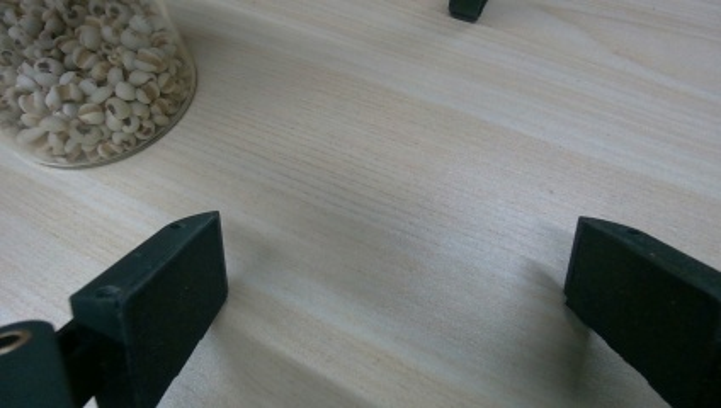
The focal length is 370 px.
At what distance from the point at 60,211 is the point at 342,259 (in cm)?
8.5

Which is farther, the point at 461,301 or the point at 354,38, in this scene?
the point at 354,38

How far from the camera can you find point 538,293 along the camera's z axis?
3.85 inches

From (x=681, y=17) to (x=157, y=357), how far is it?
0.695 ft

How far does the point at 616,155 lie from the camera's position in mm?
118

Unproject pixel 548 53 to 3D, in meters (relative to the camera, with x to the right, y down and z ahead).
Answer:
(0.072, -0.057, 0.140)

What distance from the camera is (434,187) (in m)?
0.113

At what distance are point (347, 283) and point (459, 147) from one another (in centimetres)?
5.7

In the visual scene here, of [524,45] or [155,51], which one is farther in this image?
[524,45]

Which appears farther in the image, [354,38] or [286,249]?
[354,38]

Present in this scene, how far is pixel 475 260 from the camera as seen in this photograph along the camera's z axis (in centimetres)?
10.2

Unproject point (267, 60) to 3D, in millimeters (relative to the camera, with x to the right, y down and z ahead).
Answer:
(-35, -54, 138)

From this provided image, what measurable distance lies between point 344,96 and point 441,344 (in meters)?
0.086

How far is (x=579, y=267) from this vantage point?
0.265 feet

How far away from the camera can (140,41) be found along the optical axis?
0.110 meters

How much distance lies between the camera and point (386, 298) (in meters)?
0.097

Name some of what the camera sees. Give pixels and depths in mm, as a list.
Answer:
- bean jar (80, 77): 106 mm
- table (408, 170): 116 mm

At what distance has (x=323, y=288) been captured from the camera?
99 mm
